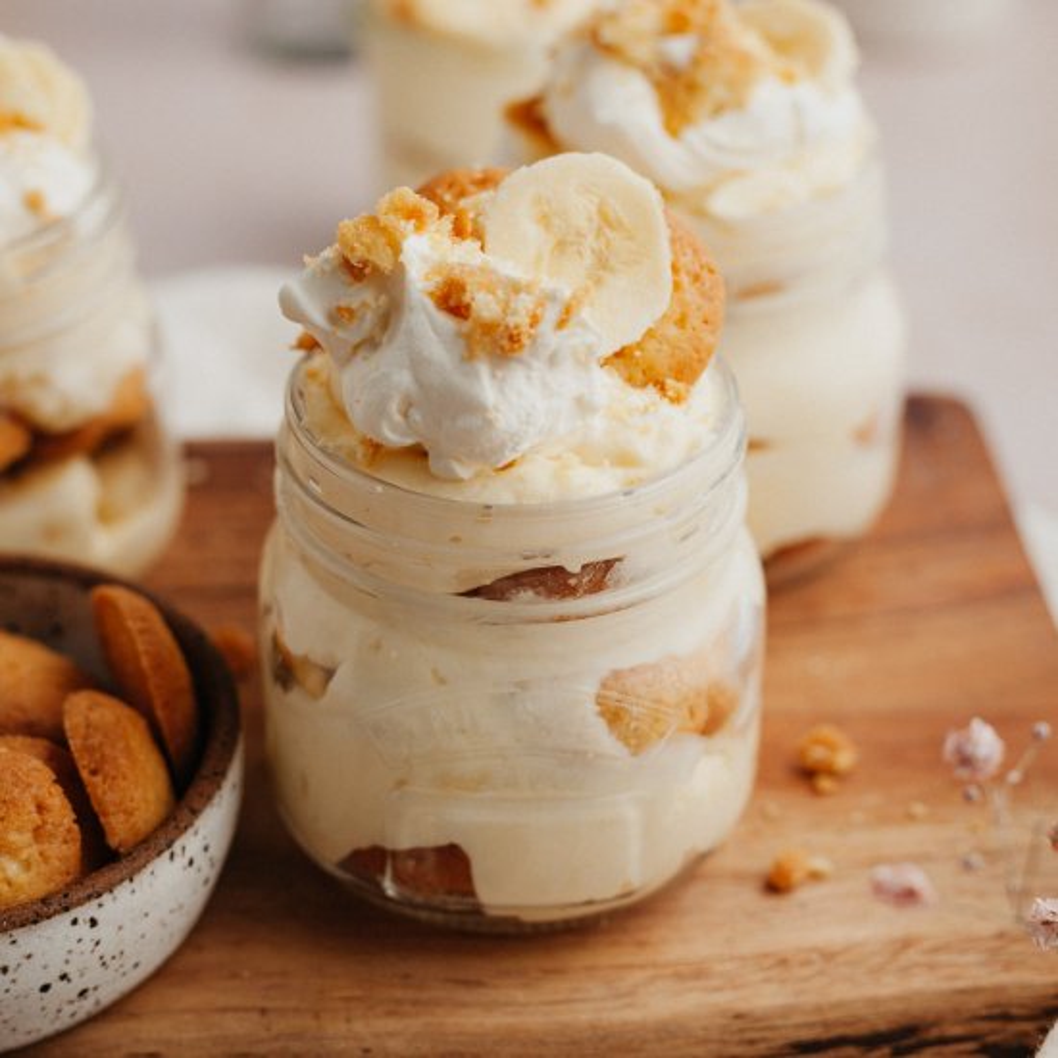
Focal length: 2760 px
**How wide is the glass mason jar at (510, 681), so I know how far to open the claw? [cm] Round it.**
8

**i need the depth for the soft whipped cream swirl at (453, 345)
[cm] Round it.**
43

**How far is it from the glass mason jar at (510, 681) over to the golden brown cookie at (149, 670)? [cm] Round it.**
7

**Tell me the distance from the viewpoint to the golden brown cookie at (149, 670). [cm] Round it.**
48

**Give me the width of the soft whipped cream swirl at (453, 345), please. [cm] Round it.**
6

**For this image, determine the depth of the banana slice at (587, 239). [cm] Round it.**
45

